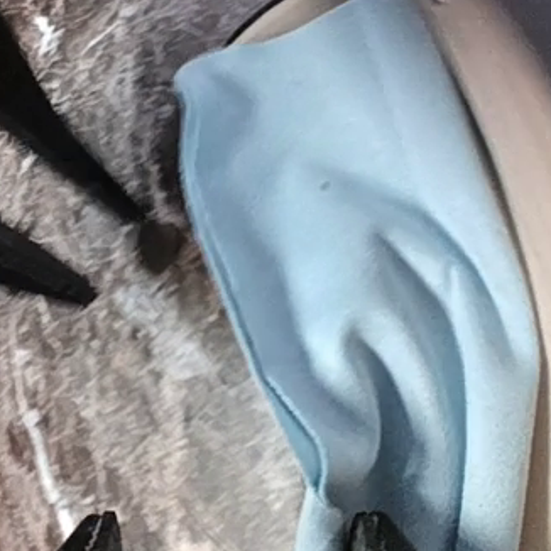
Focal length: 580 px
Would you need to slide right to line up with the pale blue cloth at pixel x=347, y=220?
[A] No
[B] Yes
[B]
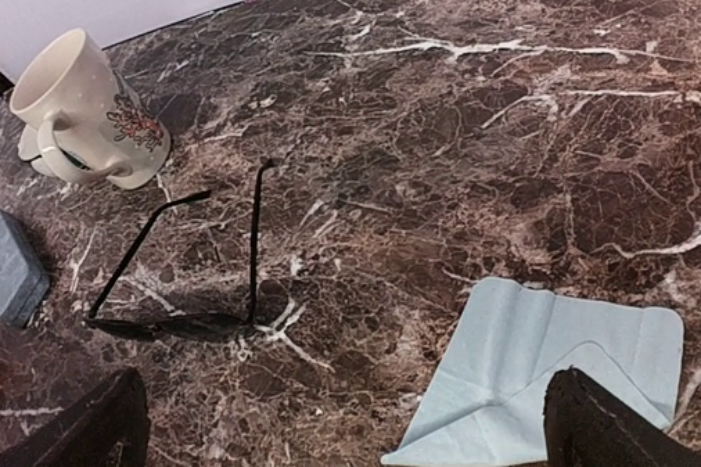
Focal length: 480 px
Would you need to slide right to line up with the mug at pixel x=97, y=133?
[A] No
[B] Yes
[A]
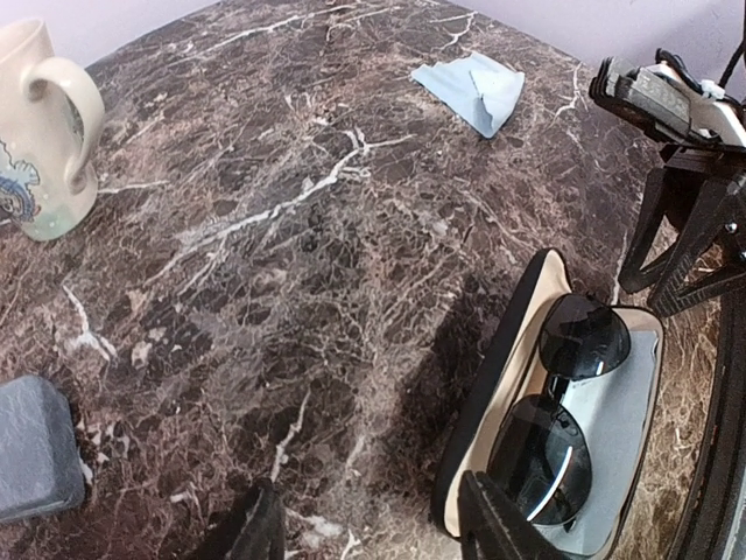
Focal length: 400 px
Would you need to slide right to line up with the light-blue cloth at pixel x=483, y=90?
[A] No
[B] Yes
[B]
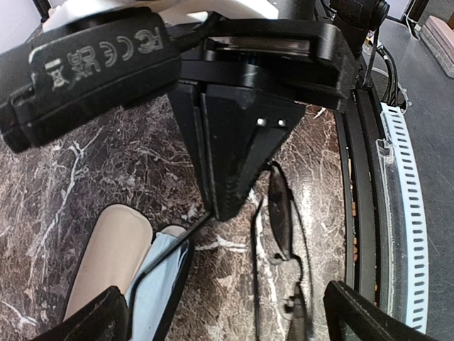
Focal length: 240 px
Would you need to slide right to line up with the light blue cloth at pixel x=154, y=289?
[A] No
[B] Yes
[A]
